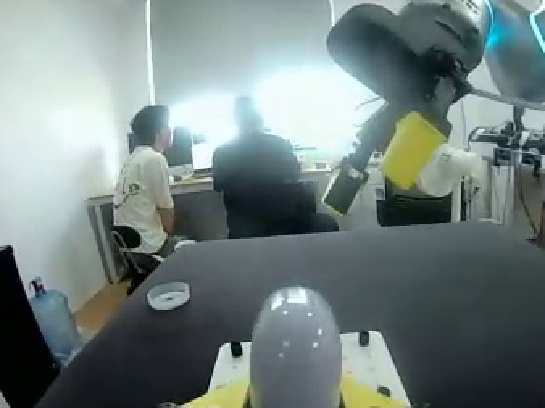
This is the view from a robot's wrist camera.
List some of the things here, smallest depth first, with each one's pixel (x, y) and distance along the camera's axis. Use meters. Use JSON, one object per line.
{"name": "white round dish", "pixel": [168, 295], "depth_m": 0.460}
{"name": "blue water jug", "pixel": [52, 312], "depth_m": 1.334}
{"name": "black office chair", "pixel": [139, 265], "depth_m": 1.627}
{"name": "computer monitor", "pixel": [179, 154], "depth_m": 2.378}
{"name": "computer monitor", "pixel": [202, 155], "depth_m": 2.448}

